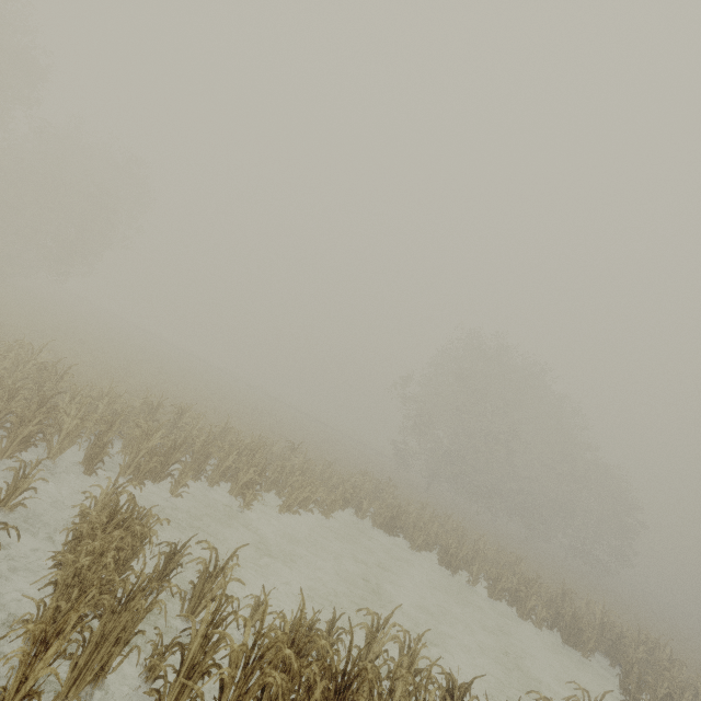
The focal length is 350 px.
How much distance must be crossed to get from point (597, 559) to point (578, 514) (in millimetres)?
5521

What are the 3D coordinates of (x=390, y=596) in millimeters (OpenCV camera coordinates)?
(1414, 8698, 12398)

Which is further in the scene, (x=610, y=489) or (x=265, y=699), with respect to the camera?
(x=610, y=489)

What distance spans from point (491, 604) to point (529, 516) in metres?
20.7

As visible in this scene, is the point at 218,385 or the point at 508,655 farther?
the point at 218,385

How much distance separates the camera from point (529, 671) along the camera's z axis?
39.9 feet

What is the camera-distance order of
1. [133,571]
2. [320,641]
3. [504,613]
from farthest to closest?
[504,613]
[133,571]
[320,641]

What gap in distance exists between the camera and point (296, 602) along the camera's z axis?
9.30 meters

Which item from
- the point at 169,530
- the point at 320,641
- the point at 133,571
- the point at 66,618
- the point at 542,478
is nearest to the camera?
the point at 66,618

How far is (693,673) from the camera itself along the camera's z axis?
19.9 m

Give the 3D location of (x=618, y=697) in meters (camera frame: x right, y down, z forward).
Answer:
(10.00, 12.95, 13.09)

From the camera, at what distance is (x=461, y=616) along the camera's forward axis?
45.4 feet

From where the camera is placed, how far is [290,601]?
923 centimetres

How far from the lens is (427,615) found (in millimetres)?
12453

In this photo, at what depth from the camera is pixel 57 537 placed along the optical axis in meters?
7.01

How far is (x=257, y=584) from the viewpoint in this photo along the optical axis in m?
9.24

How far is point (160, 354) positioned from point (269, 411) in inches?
549

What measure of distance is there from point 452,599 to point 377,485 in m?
7.55

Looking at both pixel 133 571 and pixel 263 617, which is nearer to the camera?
pixel 263 617

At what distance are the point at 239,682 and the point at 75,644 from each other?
3431mm

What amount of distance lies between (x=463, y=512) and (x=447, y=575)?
20.3 m
